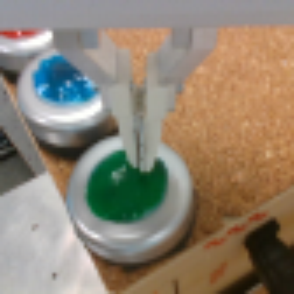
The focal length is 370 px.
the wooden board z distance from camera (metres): 0.247
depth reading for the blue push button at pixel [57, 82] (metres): 0.219
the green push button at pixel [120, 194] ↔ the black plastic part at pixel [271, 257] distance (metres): 0.142
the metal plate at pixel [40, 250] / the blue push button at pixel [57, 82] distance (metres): 0.514
